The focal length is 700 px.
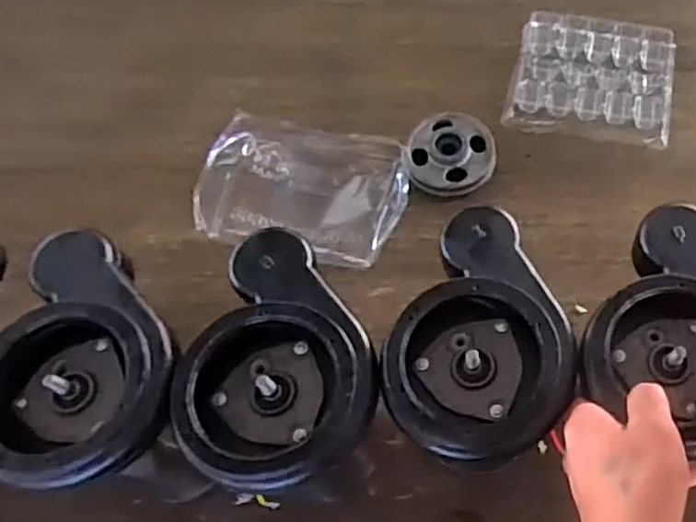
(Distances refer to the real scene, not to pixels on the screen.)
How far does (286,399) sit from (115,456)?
10.1 cm

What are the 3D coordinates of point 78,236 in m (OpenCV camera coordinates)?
(-0.174, -0.016, 0.534)

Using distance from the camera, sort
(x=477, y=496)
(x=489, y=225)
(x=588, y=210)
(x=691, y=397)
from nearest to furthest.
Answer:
(x=691, y=397), (x=489, y=225), (x=477, y=496), (x=588, y=210)

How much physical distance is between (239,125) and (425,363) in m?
0.38

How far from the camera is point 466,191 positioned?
0.68m

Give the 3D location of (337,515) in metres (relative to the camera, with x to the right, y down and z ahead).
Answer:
(-0.005, 0.214, 0.600)

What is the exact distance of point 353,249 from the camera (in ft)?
2.29

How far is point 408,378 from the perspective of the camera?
437 millimetres

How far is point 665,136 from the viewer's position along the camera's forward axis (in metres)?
0.67

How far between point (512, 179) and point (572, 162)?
0.213 ft

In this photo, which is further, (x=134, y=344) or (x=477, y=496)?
(x=477, y=496)

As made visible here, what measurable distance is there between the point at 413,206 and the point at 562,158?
164 millimetres

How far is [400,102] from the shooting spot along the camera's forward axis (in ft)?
2.70

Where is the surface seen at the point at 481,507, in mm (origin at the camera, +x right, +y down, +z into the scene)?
(112, 206, 567)

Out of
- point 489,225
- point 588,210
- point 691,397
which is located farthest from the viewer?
point 588,210

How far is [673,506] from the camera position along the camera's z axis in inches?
12.80

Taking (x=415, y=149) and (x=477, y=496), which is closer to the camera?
(x=477, y=496)

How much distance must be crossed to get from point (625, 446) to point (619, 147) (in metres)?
0.42

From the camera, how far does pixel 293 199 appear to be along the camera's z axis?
0.72 meters

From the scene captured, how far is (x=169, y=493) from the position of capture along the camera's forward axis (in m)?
0.61

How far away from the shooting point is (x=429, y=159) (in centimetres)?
69.5

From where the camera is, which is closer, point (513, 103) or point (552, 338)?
point (552, 338)

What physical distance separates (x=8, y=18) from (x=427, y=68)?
0.57 m
